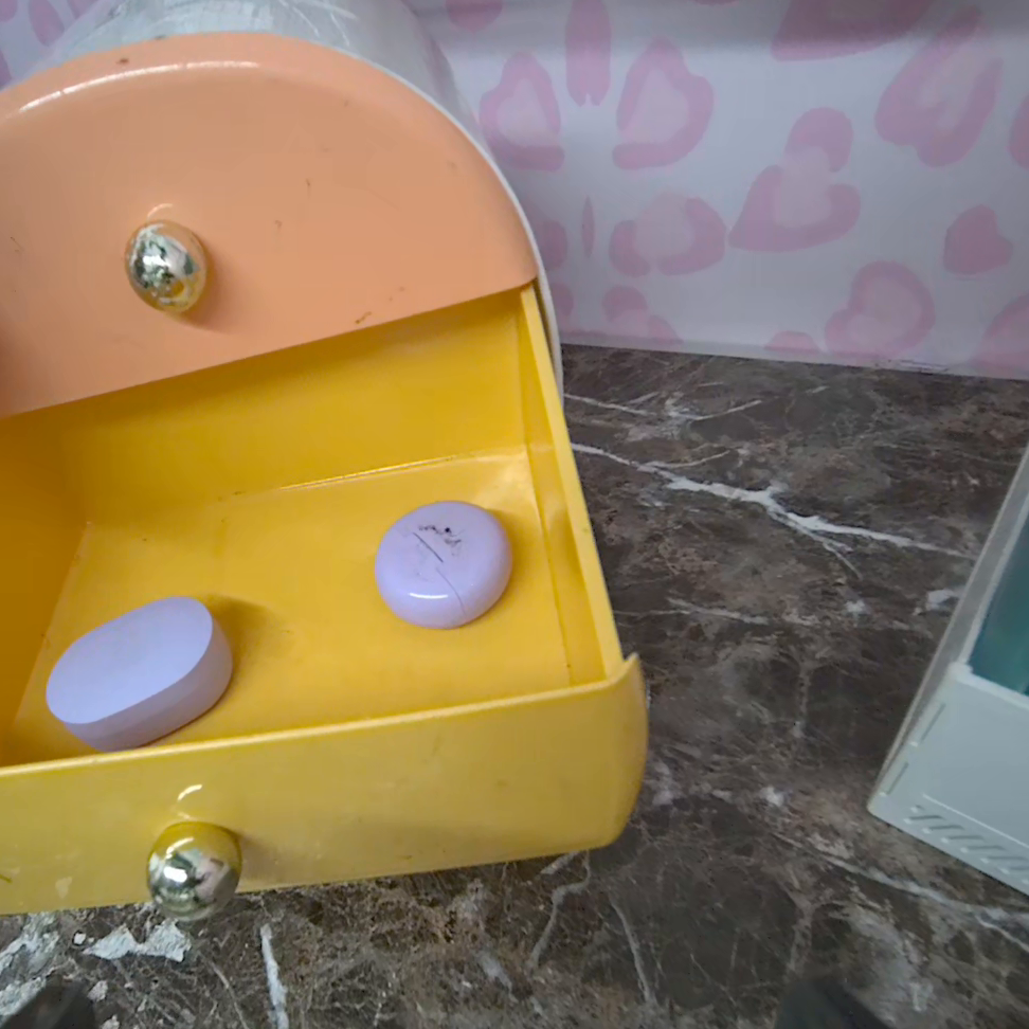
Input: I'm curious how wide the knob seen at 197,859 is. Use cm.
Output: I'd say 2.1 cm.
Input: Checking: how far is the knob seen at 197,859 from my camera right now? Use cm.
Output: Maybe 17.2 cm.
